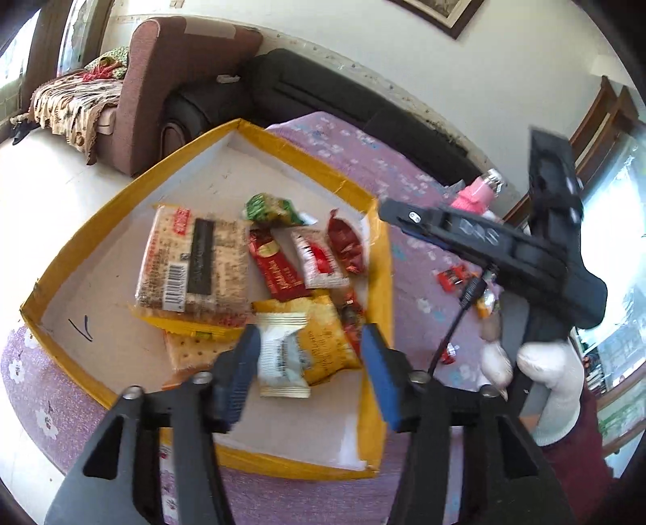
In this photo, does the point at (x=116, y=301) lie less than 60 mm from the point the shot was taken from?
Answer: no
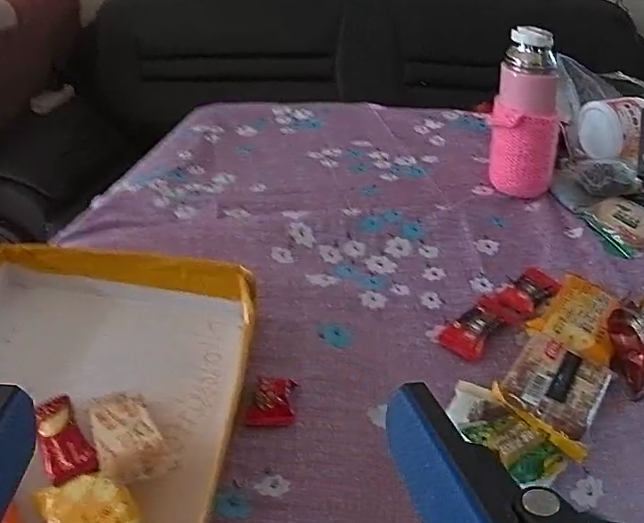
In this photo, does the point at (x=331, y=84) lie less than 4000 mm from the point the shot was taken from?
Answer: yes
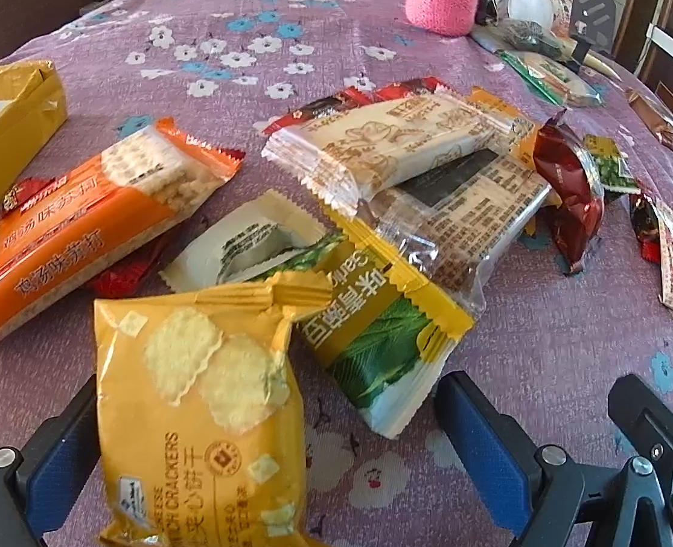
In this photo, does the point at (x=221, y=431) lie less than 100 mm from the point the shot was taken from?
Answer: yes
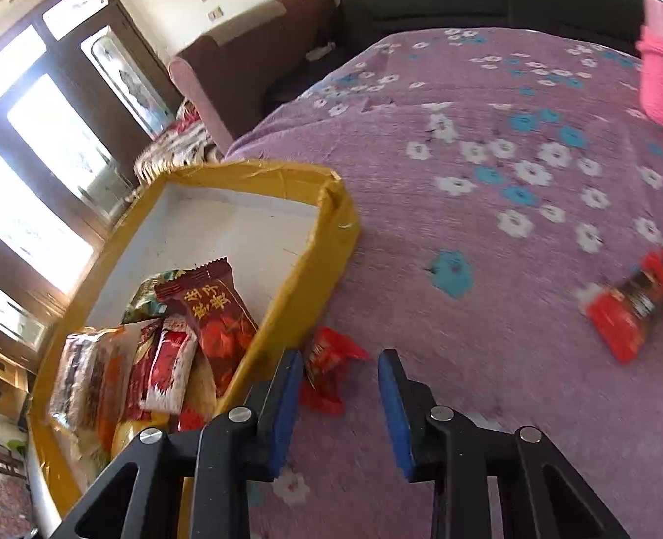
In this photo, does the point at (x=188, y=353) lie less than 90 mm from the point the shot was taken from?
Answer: no
